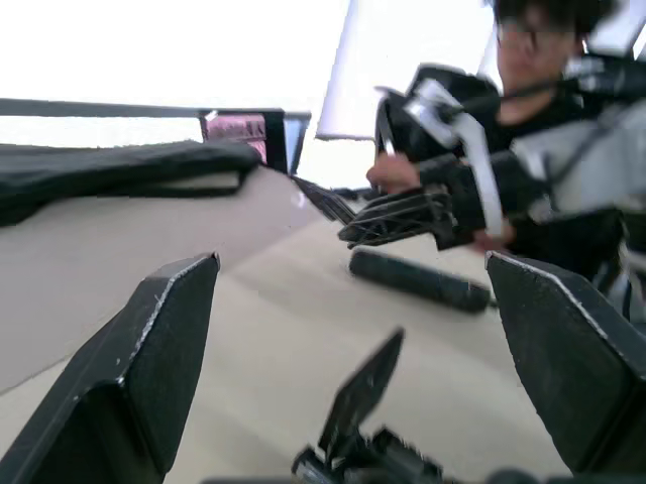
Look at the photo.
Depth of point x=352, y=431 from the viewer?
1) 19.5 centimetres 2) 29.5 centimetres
1) 19.5 centimetres
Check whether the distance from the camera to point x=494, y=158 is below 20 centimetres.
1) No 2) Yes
1) No
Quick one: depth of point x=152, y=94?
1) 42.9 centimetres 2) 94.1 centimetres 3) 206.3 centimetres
2) 94.1 centimetres
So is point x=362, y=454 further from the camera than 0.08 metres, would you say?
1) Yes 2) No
1) Yes
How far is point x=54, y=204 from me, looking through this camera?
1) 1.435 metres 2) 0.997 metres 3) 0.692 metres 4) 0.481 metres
4) 0.481 metres
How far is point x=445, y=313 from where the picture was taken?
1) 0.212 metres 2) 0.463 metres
2) 0.463 metres
